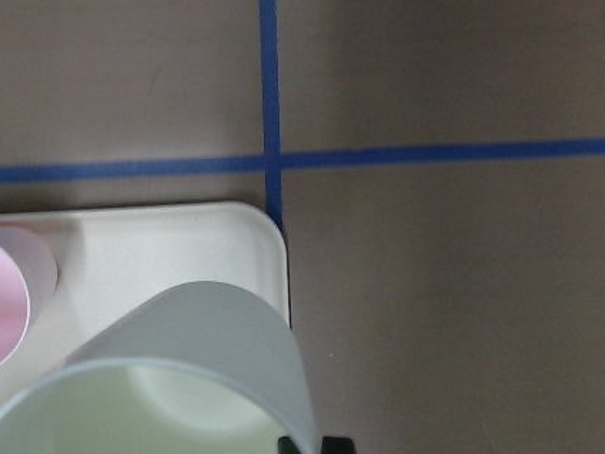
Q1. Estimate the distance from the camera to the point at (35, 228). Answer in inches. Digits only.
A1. 15.9

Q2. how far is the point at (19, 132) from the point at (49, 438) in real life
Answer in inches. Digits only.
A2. 10.9

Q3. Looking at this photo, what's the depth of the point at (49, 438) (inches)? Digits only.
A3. 6.6

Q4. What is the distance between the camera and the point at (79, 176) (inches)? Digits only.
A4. 15.9

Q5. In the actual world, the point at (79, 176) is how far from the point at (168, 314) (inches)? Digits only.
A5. 10.5

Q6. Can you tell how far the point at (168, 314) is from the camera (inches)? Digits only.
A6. 6.5

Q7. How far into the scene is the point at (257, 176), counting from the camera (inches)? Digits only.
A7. 16.2

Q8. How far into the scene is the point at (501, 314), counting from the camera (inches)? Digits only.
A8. 17.2

